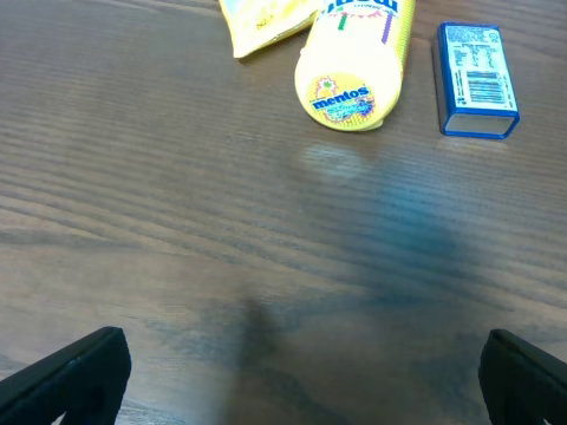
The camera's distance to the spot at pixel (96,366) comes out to 8.4 centimeters.
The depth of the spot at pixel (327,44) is 18.7 centimeters.
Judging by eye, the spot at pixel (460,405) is 15.7 centimeters from the camera.
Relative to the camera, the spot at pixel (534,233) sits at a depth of 19.2 centimeters.
